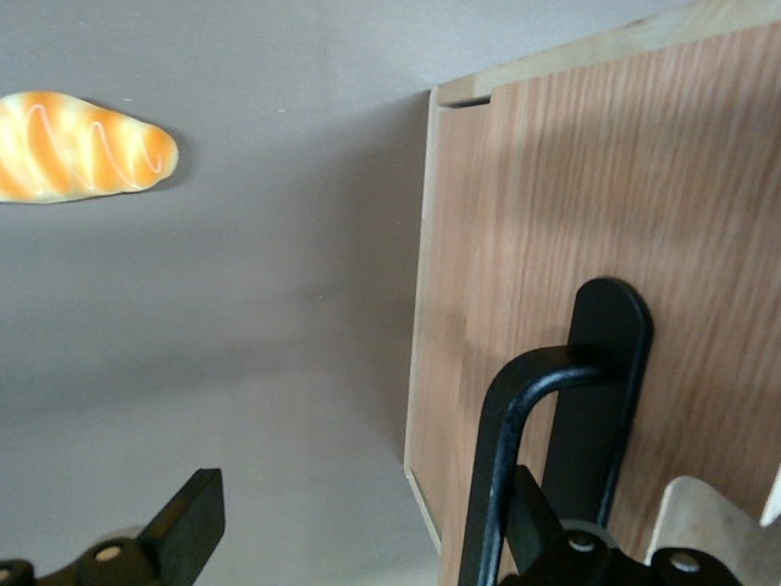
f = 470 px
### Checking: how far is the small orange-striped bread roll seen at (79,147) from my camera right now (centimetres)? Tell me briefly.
I'd say 27.8 centimeters.

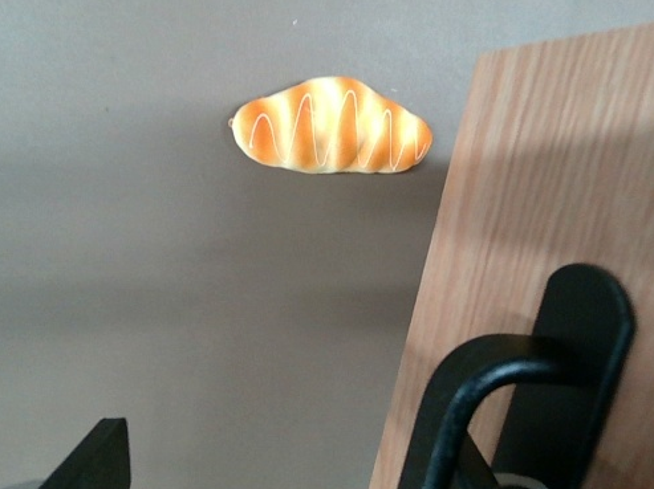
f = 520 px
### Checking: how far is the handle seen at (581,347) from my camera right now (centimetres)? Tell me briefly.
I'd say 13.0 centimeters.

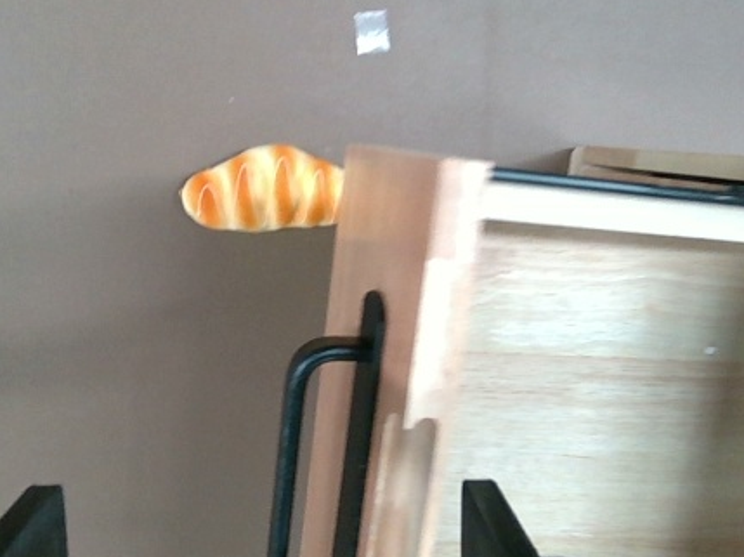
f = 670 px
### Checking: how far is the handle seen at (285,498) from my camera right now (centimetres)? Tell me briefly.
I'd say 27.4 centimeters.

